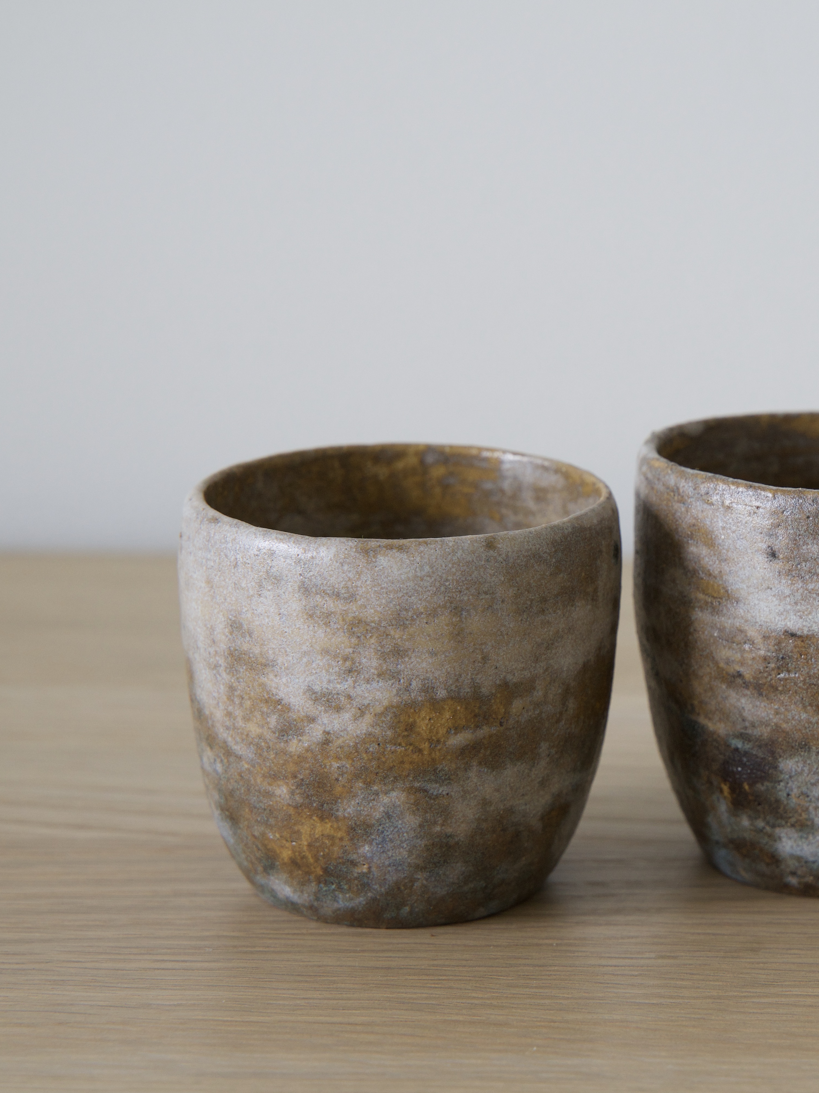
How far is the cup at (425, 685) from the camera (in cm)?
65.4
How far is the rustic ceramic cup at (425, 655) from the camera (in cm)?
65.4
